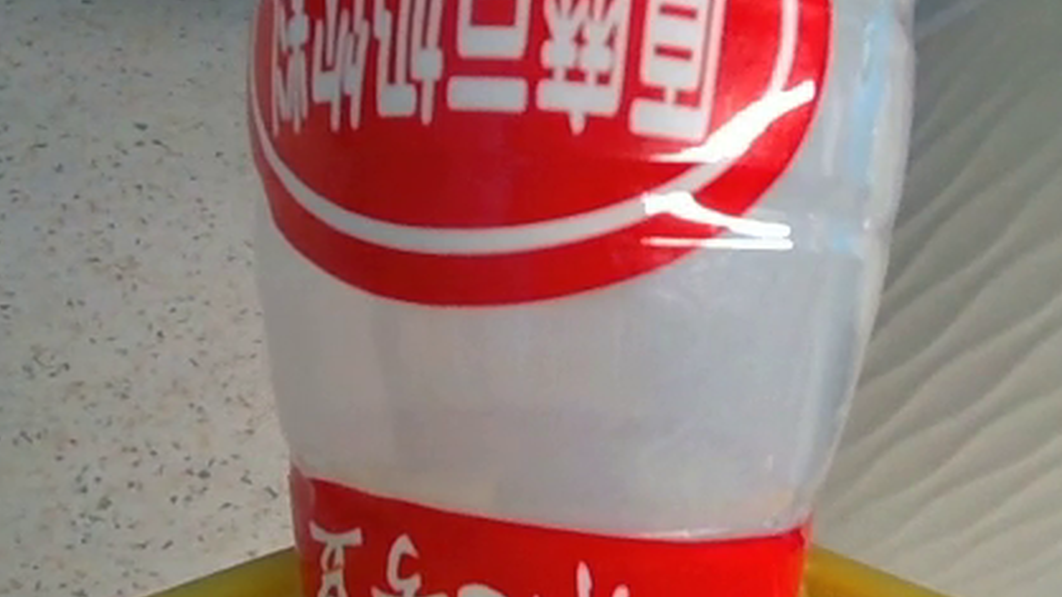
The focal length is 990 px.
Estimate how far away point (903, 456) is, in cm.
31.6
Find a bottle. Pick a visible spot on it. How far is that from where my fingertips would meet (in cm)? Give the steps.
Where the fingertips would meet: at (541, 595), depth ≈ 9.3 cm
Bottle: at (583, 49), depth ≈ 5.8 cm
Ahead = object depth - fingertip depth = 5.8 - 9.3 = -3.5 cm
Right of the fingertips ≈ 0.2 cm
Down from the fingertips ≈ -4.5 cm
Distance = sqrt(ahead^2 + right^2 + down^2) = sqrt((-3.5)^2 + 0.2^2 + (-4.5)^2) = 5.7 cm
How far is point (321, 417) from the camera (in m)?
0.067
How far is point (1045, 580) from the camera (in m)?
0.317
